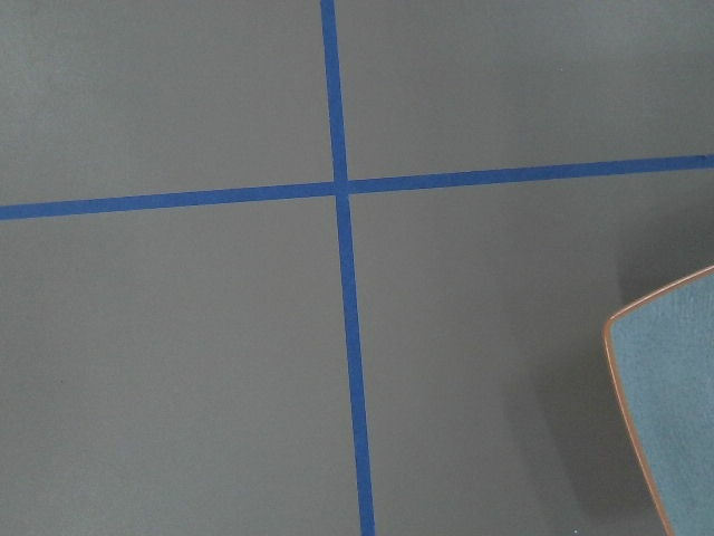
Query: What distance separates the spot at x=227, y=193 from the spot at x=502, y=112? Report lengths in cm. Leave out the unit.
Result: 21.0
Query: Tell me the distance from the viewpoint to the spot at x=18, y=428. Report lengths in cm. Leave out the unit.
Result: 36.7
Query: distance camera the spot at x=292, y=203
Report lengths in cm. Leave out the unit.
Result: 37.5
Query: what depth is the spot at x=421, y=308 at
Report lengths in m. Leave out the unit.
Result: 0.374
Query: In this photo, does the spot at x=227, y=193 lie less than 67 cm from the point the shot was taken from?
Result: yes
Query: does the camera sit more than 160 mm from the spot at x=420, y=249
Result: yes
